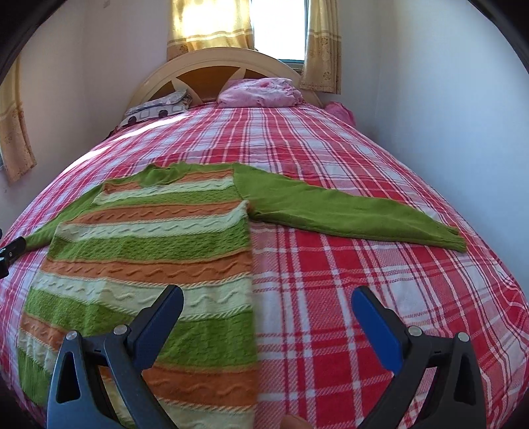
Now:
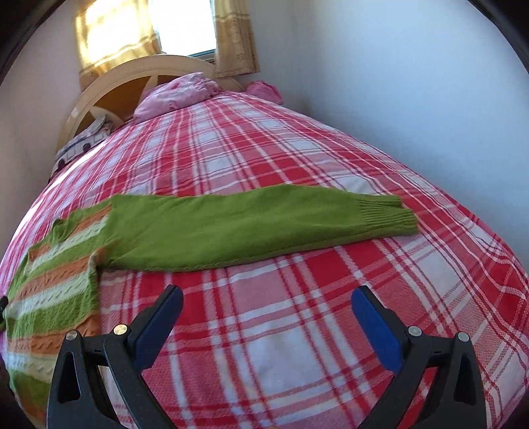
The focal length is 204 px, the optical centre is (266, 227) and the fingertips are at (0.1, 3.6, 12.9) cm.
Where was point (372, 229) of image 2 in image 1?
[442, 241]
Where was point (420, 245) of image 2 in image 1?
[466, 259]
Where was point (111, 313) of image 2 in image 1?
[266, 253]
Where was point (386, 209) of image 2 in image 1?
[449, 233]
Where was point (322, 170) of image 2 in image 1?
[410, 198]
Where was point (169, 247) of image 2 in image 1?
[320, 217]
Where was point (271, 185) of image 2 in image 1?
[380, 197]
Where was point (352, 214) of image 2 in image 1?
[433, 229]
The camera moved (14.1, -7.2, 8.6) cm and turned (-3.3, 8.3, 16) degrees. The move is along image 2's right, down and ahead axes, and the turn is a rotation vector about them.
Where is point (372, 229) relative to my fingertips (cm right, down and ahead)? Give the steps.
Match in image 1: (442, 241)
Lens distortion: too large to triangulate
Depth ≈ 20.6 cm
Right of the camera ≈ 11.9 cm
Down from the camera ≈ 0.3 cm
Offset = (right, down, depth) − fingertips = (11.9, 0.3, 20.6) − (0.1, 3.6, 12.9) = (11.8, -3.3, 7.7) cm
Between the fingers? no
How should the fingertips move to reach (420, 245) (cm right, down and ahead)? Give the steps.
Match in image 1: (466, 259)
Lens distortion: too large to triangulate
Depth ≈ 18.8 cm
Right of the camera ≈ 18.1 cm
Down from the camera ≈ 2.1 cm
Offset = (right, down, depth) − fingertips = (18.1, 2.1, 18.8) − (0.1, 3.6, 12.9) = (18.0, -1.5, 5.9) cm
Between the fingers? no
